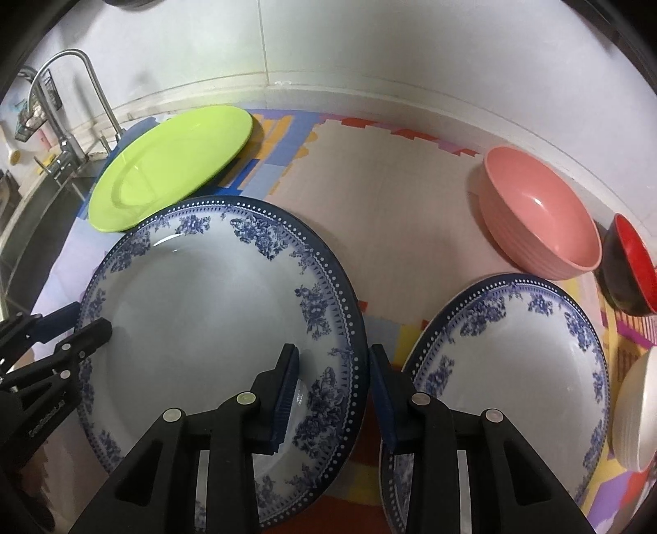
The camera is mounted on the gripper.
<question>What's the distance from my viewpoint to point (290,274)? No need to be exact. Reply in plain English.</question>
<answer>Close to 139 millimeters.</answer>
<question>What's the distance from my viewpoint to point (389,476)? No need to be exact. Reply in plain English.</question>
<answer>Close to 97 millimeters.</answer>
<question>What's the distance from my viewpoint to point (336,65)? No need to be exact. Reply in plain English.</question>
<answer>Close to 197 millimeters.</answer>
<question>What's the distance from my viewpoint to point (194,139)? No need to be exact. Reply in plain English.</question>
<answer>Close to 235 millimeters.</answer>
<question>What's the distance from my viewpoint to point (268,255)? No need to be exact. Reply in plain English.</question>
<answer>Close to 145 millimeters.</answer>
<question>What's the distance from my viewpoint to point (446,294)? No need to be exact. Reply in plain English.</question>
<answer>Close to 157 millimeters.</answer>
<question>Estimate depth: point (320,424). No need to be exact. Reply in plain English.</question>
<answer>Looks like 105 millimeters.</answer>
